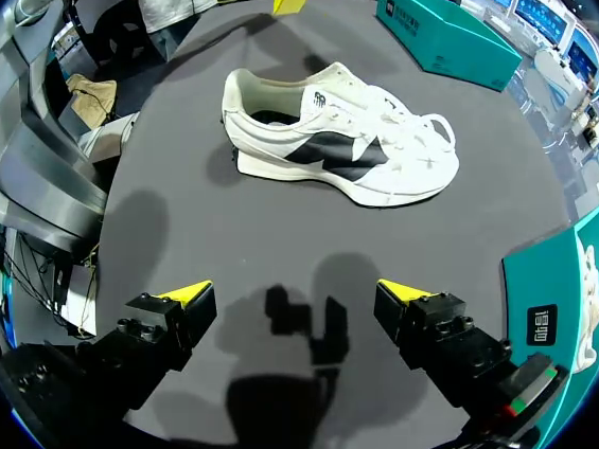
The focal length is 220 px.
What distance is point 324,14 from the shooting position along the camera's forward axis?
45.8 centimetres

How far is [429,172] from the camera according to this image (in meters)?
0.246

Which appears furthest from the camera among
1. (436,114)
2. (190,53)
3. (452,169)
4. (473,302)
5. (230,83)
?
(190,53)

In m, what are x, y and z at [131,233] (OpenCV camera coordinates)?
(-0.239, 0.019, 0.258)

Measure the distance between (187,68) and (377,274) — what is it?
557mm

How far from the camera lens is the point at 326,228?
0.255 m

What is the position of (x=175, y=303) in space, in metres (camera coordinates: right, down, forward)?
(-0.046, 0.030, 0.071)

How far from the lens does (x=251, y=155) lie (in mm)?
251

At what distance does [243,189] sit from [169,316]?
22.5 cm

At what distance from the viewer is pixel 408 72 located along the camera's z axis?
0.348m

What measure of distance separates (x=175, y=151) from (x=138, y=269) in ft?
0.609

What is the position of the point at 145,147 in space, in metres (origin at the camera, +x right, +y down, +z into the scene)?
(-0.266, -0.127, 0.305)

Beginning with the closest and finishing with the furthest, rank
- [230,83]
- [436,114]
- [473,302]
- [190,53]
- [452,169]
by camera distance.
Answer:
[230,83]
[473,302]
[452,169]
[436,114]
[190,53]

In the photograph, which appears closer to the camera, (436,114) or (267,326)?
(267,326)

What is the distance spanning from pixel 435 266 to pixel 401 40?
55.6cm

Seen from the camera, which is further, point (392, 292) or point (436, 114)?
point (436, 114)

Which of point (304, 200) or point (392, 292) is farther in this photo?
point (304, 200)

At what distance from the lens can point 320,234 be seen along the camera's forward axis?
252 millimetres

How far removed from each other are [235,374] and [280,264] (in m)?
0.141

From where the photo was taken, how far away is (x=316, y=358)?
209 mm

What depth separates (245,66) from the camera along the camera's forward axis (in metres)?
0.361

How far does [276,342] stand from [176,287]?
134 millimetres

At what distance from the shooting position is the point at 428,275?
0.231 meters
